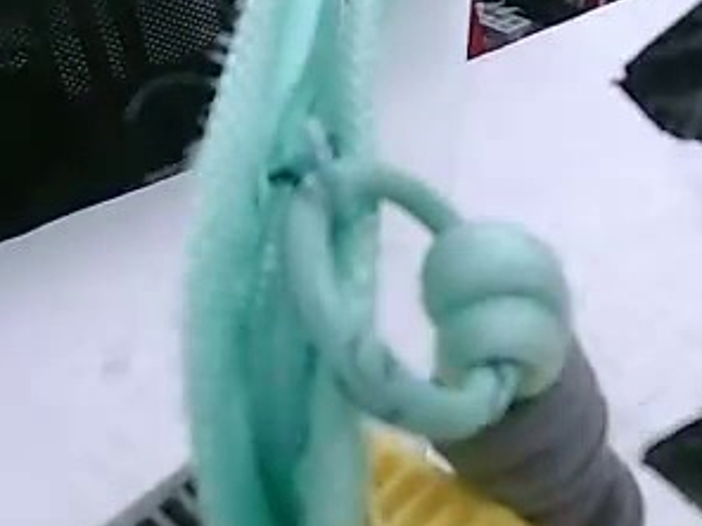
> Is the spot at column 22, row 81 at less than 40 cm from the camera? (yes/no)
No.
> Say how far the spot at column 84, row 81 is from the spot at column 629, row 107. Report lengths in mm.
Approx. 300 mm.
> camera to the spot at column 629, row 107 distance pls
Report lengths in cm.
Approx. 48.5 cm.
